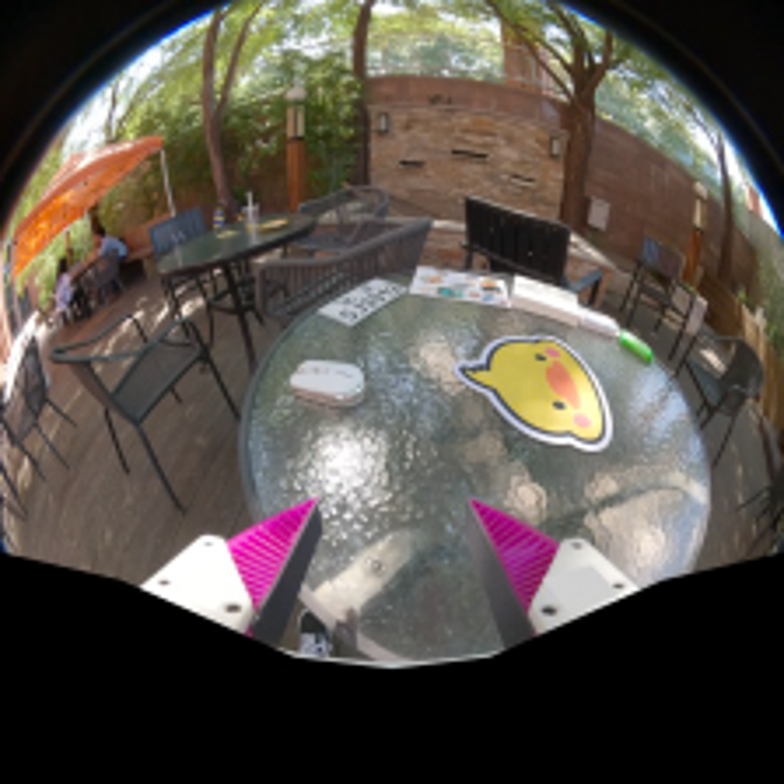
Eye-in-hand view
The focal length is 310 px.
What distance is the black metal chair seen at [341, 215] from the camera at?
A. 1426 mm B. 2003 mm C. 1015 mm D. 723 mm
B
